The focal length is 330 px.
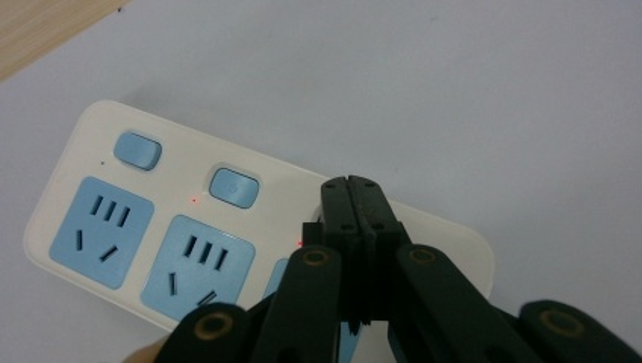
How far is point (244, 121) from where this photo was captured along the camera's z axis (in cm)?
15.6

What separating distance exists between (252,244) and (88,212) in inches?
2.60

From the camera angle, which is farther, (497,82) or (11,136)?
(11,136)

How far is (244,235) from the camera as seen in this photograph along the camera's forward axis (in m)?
0.115

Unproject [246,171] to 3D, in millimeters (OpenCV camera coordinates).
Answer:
(-27, -4, 120)

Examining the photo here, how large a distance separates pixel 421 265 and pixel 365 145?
0.085 m

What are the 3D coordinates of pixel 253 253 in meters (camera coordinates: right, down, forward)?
(-0.023, 0.025, 0.114)

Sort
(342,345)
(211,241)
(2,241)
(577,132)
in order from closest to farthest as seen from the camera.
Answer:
(342,345) < (211,241) < (577,132) < (2,241)

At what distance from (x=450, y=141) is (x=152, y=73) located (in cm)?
14.9

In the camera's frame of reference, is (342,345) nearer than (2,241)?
Yes

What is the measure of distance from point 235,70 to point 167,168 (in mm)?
64

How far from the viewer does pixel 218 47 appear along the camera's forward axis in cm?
16.4

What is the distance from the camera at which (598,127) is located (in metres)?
0.136

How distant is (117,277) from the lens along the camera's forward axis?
11.8 centimetres

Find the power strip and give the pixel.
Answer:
[152, 220]

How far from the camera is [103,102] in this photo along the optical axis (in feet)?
0.436

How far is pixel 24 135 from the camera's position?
0.169 m

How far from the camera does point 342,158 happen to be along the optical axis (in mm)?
147
